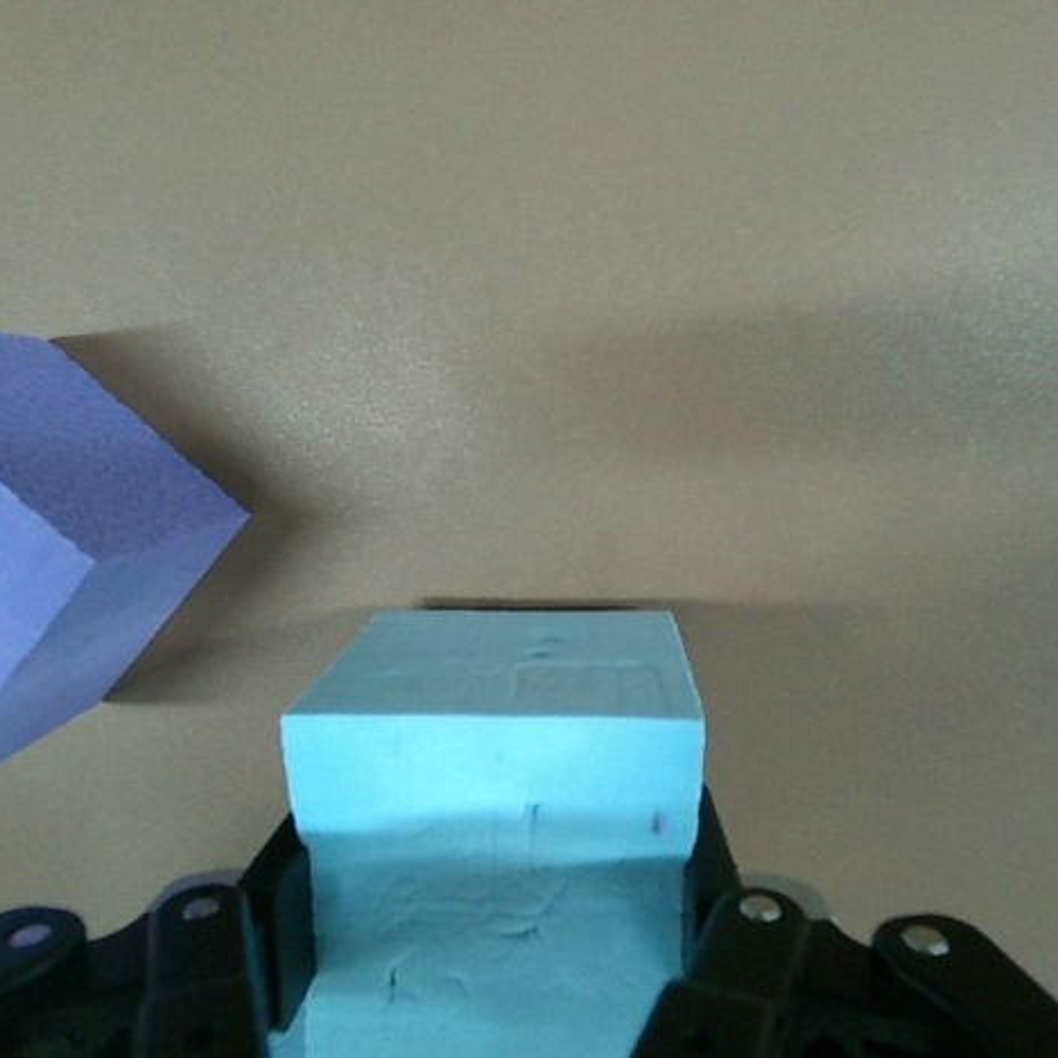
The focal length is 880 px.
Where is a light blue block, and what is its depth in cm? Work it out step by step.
Location: (496, 769)
Opposite edges: (301, 834), (695, 834)
Apparent span = 695 - 301 = 394 px
Actual span ≈ 5.9 cm
Depth = focal length * actual span / apparent span = 880 * 5.9 / 394 = 13.2 cm
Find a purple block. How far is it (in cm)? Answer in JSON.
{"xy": [23, 532], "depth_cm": 13.8}
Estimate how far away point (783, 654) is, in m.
0.192
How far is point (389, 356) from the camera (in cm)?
18.8
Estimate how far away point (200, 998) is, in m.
0.089
